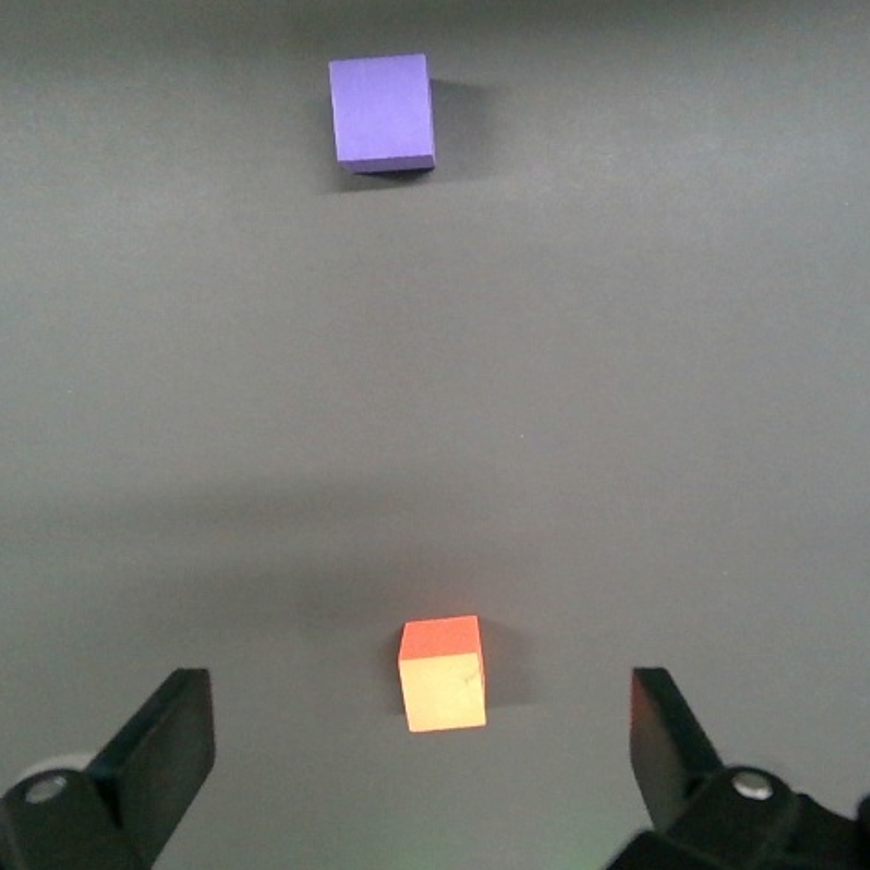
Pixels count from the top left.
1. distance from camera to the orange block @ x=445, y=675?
It's 53.1 centimetres away.
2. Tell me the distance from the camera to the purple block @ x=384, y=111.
It's roughly 44.5 centimetres from the lens.
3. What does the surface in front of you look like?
It is a plain, flat grey surface.
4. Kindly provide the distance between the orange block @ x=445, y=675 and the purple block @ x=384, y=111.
Looks like 39.3 centimetres.
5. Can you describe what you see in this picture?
I see a purple block and an orange block with a lighter yellow-orange face resting apart on a grey surface, with the two dark fingers of my open gripper at the bottom corners.
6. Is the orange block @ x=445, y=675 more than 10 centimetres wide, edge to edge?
no
